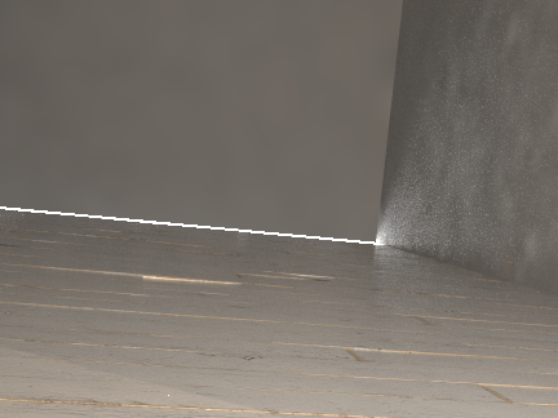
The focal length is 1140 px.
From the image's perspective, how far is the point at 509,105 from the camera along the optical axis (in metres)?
4.66

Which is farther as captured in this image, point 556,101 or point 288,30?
point 288,30

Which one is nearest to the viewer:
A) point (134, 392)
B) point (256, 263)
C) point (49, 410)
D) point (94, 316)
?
point (49, 410)

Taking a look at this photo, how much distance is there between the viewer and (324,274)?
3.96 metres

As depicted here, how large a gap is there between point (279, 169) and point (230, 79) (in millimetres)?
566

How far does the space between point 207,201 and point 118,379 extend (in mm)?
4625

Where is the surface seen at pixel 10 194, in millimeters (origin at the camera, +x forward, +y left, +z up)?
(6157, 1375, 82)

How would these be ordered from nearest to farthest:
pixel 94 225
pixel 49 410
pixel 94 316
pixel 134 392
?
pixel 49 410
pixel 134 392
pixel 94 316
pixel 94 225

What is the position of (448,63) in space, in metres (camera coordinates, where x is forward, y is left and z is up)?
(5.51, -0.83, 0.71)

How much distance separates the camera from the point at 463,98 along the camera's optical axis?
207 inches

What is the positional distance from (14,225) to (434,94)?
2125 millimetres

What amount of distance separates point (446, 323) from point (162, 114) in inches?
144

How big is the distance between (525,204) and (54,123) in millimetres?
2802

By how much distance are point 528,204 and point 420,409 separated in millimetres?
2795

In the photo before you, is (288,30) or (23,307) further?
(288,30)

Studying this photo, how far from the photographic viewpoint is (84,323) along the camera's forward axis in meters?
2.25

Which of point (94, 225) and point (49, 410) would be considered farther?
point (94, 225)

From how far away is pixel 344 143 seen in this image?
6456 mm

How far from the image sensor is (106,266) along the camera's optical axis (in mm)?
3446

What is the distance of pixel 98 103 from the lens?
6208mm

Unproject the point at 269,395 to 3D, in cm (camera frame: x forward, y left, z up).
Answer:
(170, 1, -27)

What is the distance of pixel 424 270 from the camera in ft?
15.2

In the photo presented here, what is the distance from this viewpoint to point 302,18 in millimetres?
6379
